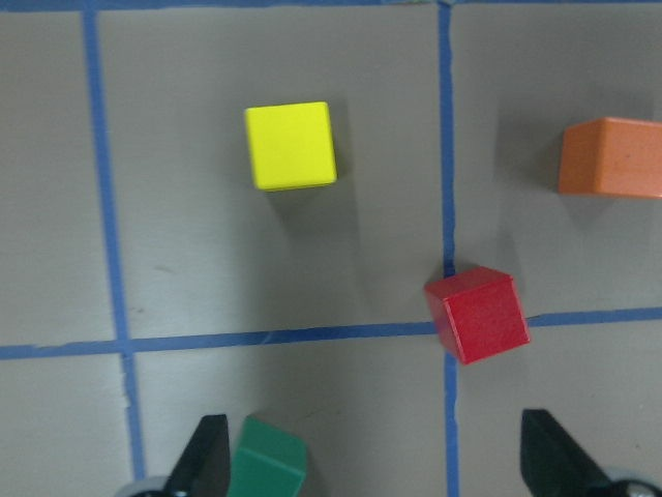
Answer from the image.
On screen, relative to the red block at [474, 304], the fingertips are lower.
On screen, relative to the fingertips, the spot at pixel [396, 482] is lower.
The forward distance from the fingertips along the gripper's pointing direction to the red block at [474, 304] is 6.1 in.
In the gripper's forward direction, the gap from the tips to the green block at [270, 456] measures 5.8 in.
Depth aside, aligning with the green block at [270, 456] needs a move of 2.2 in to the left and 3.8 in down.
